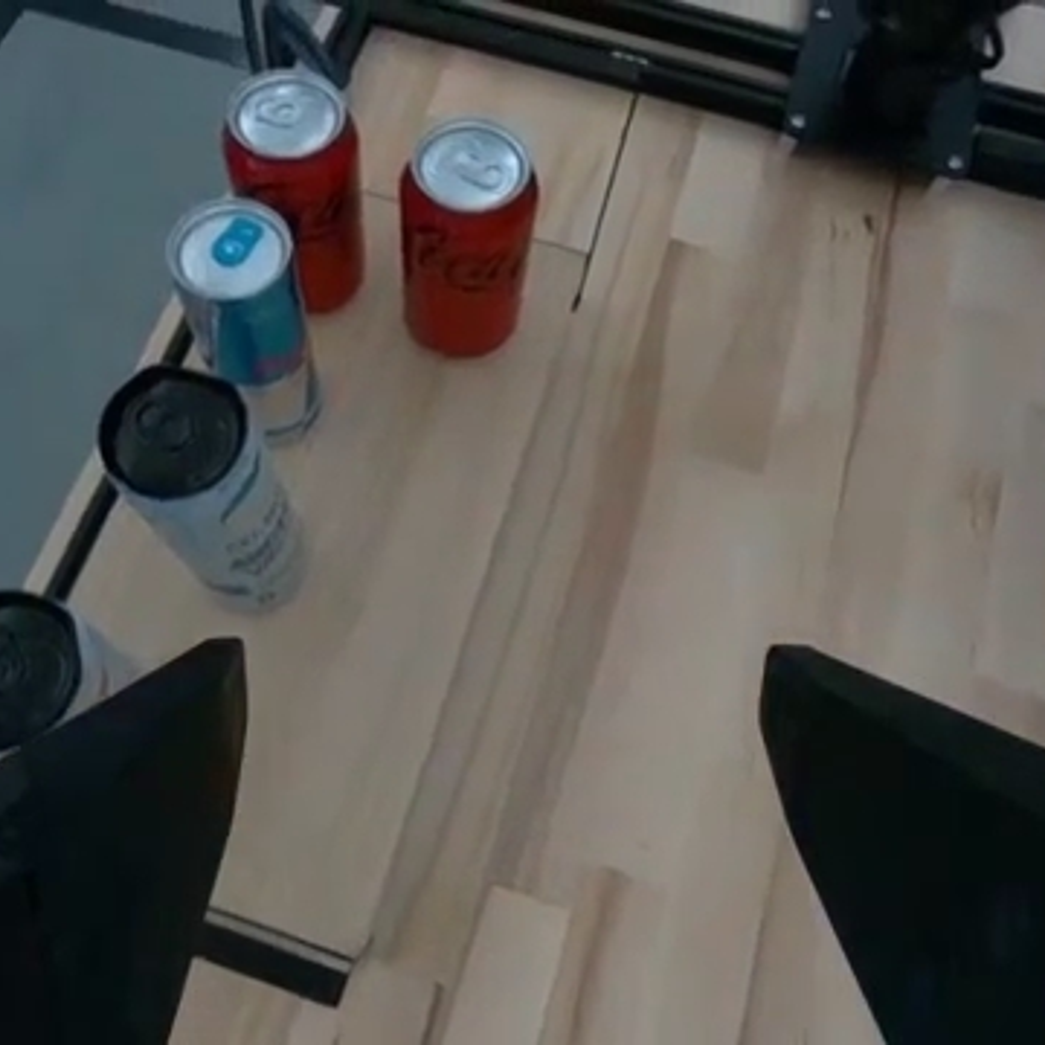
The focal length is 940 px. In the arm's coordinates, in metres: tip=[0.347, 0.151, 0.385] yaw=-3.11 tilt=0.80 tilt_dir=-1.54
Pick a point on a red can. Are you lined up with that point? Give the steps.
Red can: at (294, 143)
Going straight down, the gripper lands at: (471, 917)
Error right in the image: about -0.081 m
Error up in the image: about 0.319 m
Image right, in the arm's axes = (cos(yaw), sin(yaw)) = (cos(-3.11), sin(-3.11)) = (-1.000, -0.032)
Image up, in the arm's axes = (-sin(yaw), cos(yaw)) = (0.032, -1.000)
Move = error right * image right + error up * image up = -0.081 * (-1.000, -0.032) + 0.319 * (0.032, -1.000) = (0.091, -0.316) m
New position = tip + move = (0.347, 0.151) + (0.091, -0.316) = (0.438, -0.165) m
Distance to move = sqrt(0.091^2 + (-0.316)^2) = 0.329 m
Lined up (within 0.02 m)? 0.329 >= 0.02, so no
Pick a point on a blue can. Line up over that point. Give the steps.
Blue can: at (227, 245)
Going straight down, the gripper lands at: (471, 917)
Error right in the image: about -0.103 m
Error up in the image: about 0.251 m
Image right, in the arm's axes = (cos(yaw), sin(yaw)) = (cos(-3.11), sin(-3.11)) = (-1.000, -0.032)
Image up, in the arm's axes = (-sin(yaw), cos(yaw)) = (0.032, -1.000)
Move = error right * image right + error up * image up = -0.103 * (-1.000, -0.032) + 0.251 * (0.032, -1.000) = (0.111, -0.248) m
New position = tip + move = (0.347, 0.151) + (0.111, -0.248) = (0.458, -0.097) m
Distance to move = sqrt(0.111^2 + (-0.248)^2) = 0.272 m
Lined up before the move (within 0.02 m)? 0.272 >= 0.02, so no
